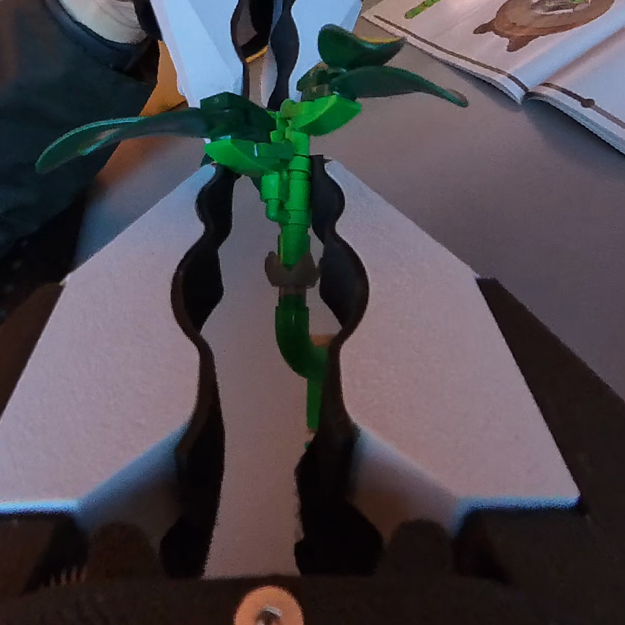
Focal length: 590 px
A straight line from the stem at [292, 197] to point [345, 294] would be 1.4 inches long.
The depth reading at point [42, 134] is 12.1 inches.
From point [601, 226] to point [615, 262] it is 0.7 inches.
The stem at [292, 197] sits 5.0 inches from the camera.
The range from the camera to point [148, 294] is 3.6 inches.
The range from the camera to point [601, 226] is 8.3 inches.
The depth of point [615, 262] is 7.9 inches.
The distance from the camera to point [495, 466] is 2.8 inches.
